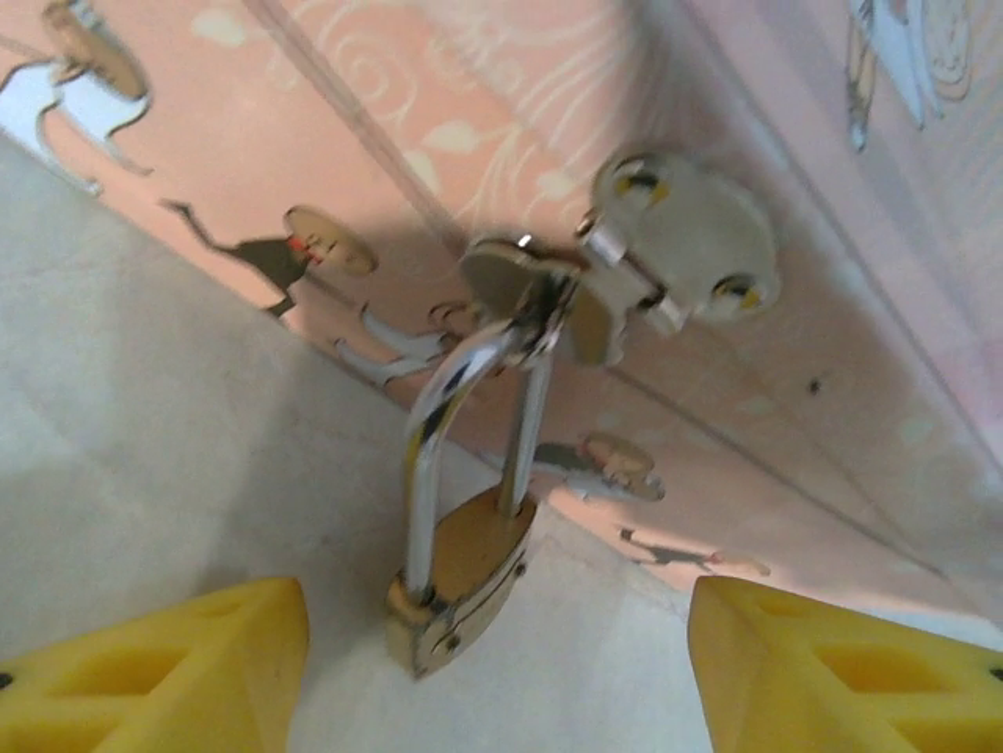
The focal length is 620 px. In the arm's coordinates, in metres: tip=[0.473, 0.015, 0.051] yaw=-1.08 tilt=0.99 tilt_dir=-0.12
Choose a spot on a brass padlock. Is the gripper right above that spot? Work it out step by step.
Brass padlock: pixel (464, 563)
Going straight down, the gripper lands at: (477, 610)
Error right in the picture: about -0.002 m
Error up in the picture: about 0.007 m
Picture right, in the arm's axes = (cos(yaw), sin(yaw)) = (cos(-1.08), sin(-1.08)) = (0.471, -0.882)
Picture up, in the arm's axes = (-sin(yaw), cos(yaw)) = (0.882, 0.471)
Move = error right * picture right + error up * picture up = -0.002 * (0.471, -0.882) + 0.007 * (0.882, 0.471) = (0.005, 0.005) m
Goal = tip + move = (0.473, 0.015) + (0.005, 0.005) = (0.478, 0.020) m
Distance to move = sqrt(0.005^2 + 0.005^2) = 0.007 m
Lined up (within 0.02 m)? 0.007 < 0.02, so yes
